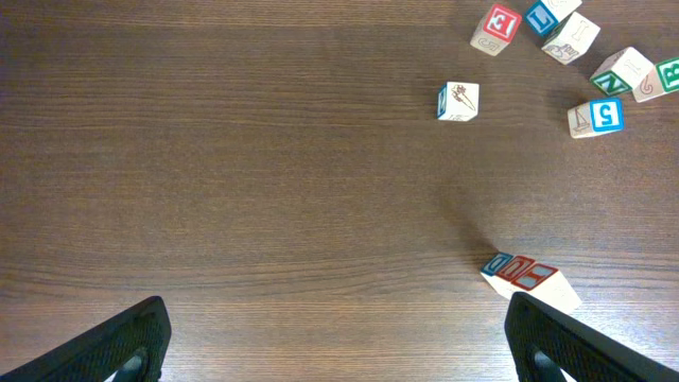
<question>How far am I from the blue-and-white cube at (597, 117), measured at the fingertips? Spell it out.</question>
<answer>Thirty-five centimetres</answer>
